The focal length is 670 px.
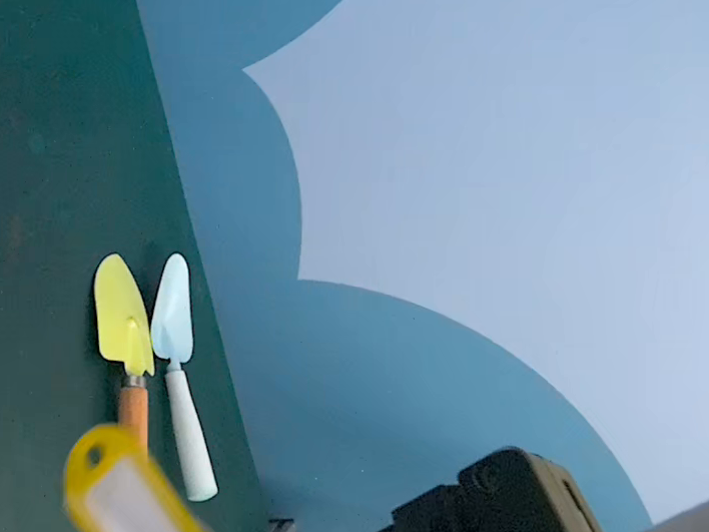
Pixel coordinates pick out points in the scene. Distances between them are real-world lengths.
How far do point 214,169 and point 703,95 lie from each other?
1.276 feet

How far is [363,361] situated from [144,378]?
0.269 metres

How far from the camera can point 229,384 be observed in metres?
0.688

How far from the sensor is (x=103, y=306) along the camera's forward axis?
1.548 ft

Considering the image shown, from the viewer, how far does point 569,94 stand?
658mm

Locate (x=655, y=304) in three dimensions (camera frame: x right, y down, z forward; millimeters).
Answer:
(223, 31, 671)

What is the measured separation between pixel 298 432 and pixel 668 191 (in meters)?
0.364

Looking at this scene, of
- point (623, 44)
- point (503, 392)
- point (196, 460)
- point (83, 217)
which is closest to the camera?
point (83, 217)

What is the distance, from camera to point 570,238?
67.3 cm

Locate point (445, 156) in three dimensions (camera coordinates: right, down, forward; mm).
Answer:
(69, -89, 674)

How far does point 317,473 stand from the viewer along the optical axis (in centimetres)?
72.4

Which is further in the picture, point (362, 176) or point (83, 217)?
point (362, 176)

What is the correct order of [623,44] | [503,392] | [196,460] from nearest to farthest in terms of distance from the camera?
[196,460] < [623,44] < [503,392]

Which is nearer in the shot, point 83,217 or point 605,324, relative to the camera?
point 83,217

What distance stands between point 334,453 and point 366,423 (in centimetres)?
4.4

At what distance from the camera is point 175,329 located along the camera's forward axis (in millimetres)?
560

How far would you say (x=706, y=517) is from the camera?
0.667ft

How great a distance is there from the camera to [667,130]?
655 millimetres

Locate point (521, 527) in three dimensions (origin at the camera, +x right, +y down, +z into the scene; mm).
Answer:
(42, 68, 213)

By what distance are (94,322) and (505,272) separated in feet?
1.224

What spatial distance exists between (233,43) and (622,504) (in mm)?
518

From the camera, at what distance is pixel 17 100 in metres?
0.431
